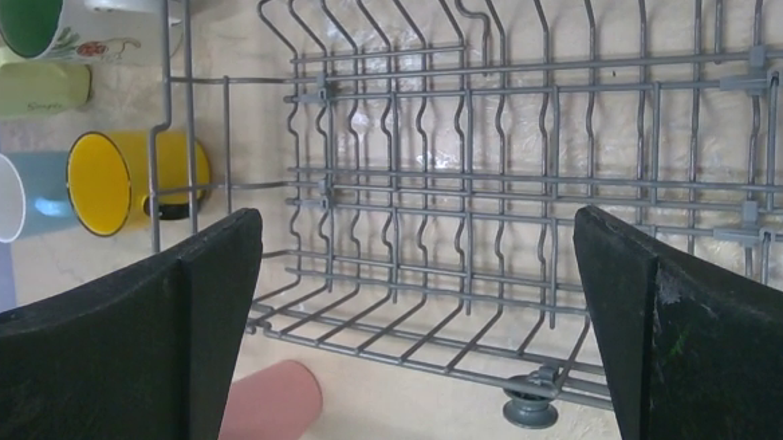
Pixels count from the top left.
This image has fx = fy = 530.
[request] Answer with one object name: which is farther from the gripper's fingertips, the green-inside white mug at pixel column 73, row 0 or the rack at pixel column 460, row 116?
[reply] The green-inside white mug
[request] Which way must the rack at pixel column 460, row 116 move to reach the yellow mug at pixel column 106, row 161, left or right?
[reply] Left
[request] In the displayed image, does the green-inside white mug at pixel column 73, row 0 lie down or up relative to the yellow mug at pixel column 106, row 161?
[reply] Up
